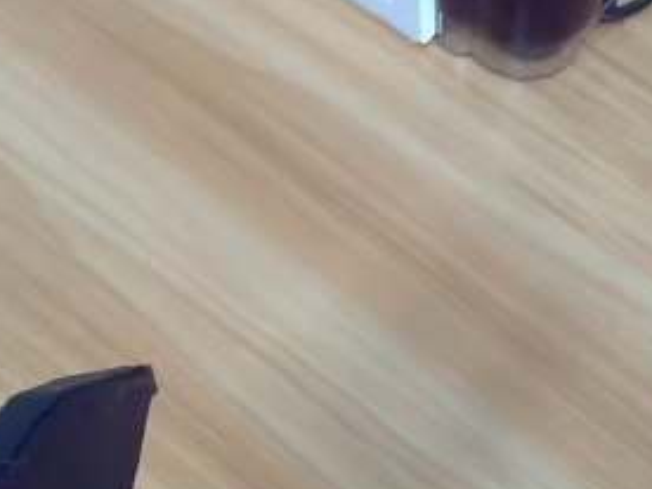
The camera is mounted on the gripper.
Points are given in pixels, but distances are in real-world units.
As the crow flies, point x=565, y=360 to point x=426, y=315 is 7.2 cm.
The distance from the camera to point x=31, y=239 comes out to 39.1 cm.
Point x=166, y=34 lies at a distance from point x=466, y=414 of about 26.3 cm.
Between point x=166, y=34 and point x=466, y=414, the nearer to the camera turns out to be point x=466, y=414.
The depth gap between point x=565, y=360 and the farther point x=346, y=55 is 7.8 cm.
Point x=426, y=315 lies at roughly 34.6 cm from the camera.
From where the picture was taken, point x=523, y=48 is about 36.5 cm away.
